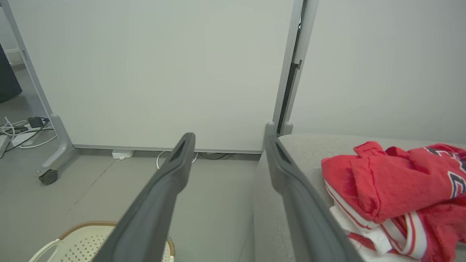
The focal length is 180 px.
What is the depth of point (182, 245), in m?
0.550
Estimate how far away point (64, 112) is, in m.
0.745
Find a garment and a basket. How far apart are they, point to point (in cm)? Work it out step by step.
Garment: pixel (397, 187), depth ≈ 19.8 cm
Basket: pixel (78, 243), depth ≈ 43.1 cm
Gap across the image ≈ 62.8 cm
Depth gap = 43.1 - 19.8 = 23.3 cm
Straight-line distance = √(gap across the image² + depth gap²) = √(62.8² + 23.3²) = 67.0 cm
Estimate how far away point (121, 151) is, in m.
0.874
